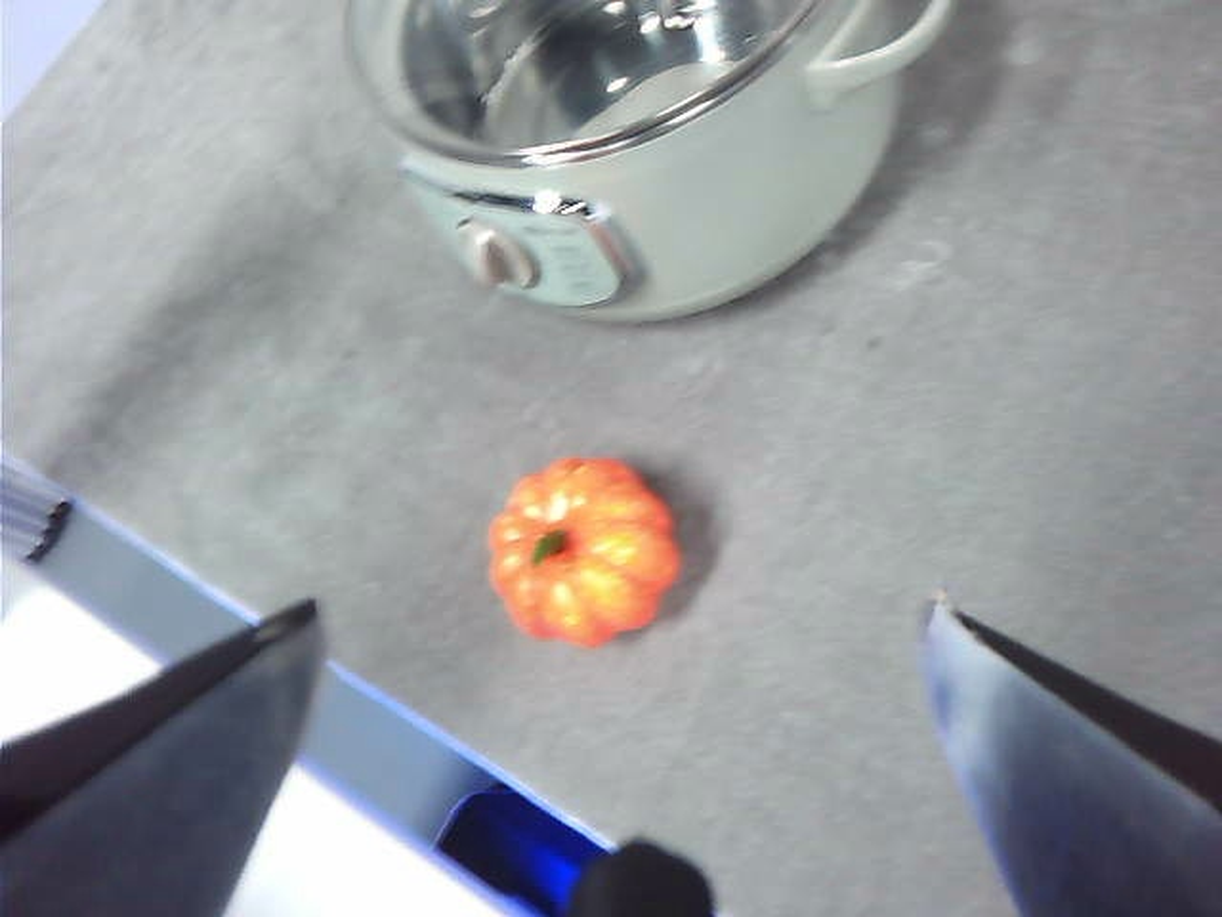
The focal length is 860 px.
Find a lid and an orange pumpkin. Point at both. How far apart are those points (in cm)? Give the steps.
Lid: at (485, 81), depth ≈ 47.7 cm
Orange pumpkin: at (583, 543), depth ≈ 35.7 cm
Offset across the image ≈ 25.0 cm
Depth offset = 47.7 − 35.7 = 12.0 cm
Distance = √(offset across the image² + depth offset²) = √(25.0² + 12.0²) = 27.7 cm
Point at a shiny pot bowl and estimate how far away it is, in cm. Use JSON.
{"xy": [631, 161], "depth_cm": 32.6}
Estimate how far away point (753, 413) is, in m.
0.413
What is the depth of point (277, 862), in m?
0.391
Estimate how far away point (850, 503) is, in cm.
38.0
